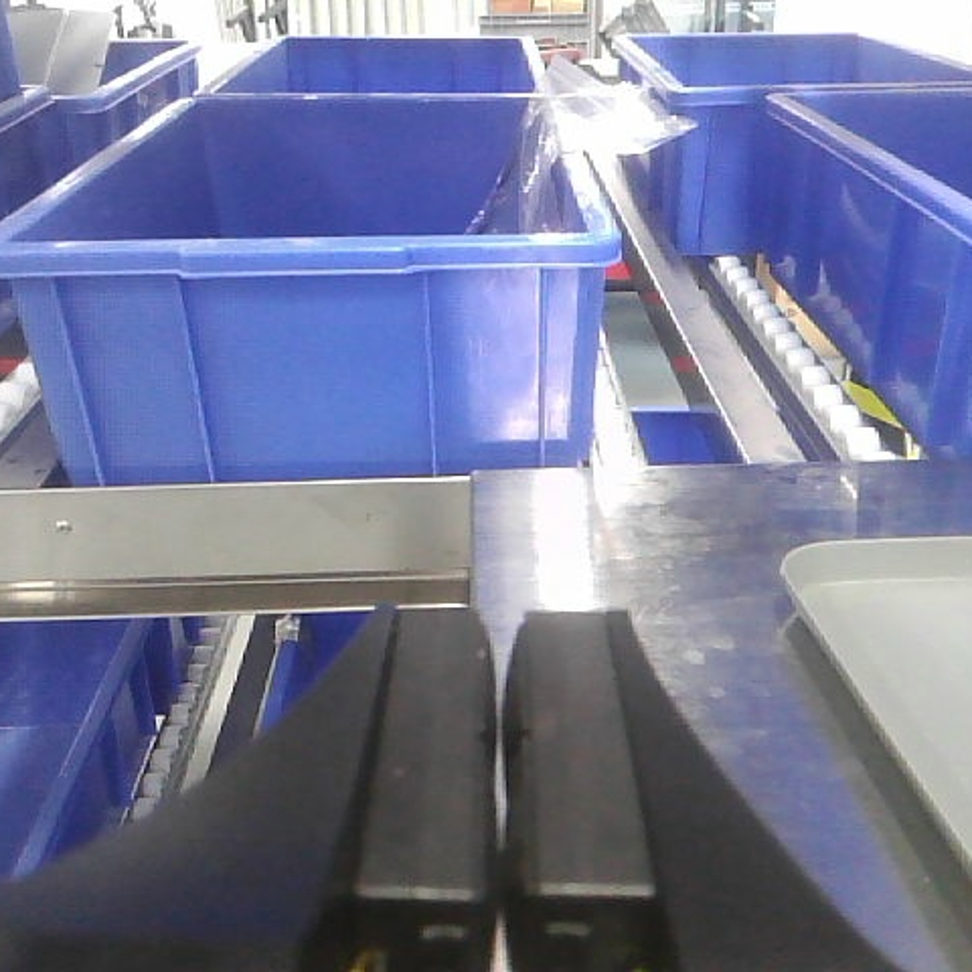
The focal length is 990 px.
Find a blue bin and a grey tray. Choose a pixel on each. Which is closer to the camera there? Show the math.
Blue bin: pixel (260, 294), depth ≈ 54.5 cm
Grey tray: pixel (916, 618), depth ≈ 40.8 cm
Depths: 40.8 < 54.5
Answer: grey tray
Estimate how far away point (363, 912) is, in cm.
7.3
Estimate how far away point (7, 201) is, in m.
0.85
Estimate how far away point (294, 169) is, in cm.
96.1
